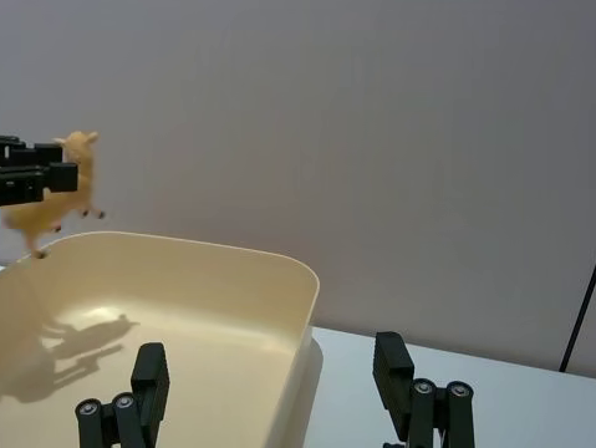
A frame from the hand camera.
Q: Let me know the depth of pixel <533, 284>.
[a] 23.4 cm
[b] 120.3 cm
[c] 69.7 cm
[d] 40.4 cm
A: d
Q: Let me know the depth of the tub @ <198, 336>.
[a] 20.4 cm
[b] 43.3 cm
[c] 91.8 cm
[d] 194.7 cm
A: b
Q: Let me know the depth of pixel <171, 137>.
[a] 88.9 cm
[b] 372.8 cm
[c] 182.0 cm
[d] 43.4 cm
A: d
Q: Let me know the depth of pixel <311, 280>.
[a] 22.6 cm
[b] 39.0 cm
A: b
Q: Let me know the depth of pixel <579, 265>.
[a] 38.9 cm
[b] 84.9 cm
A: a
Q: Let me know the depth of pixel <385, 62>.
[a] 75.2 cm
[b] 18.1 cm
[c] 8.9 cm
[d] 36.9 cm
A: d
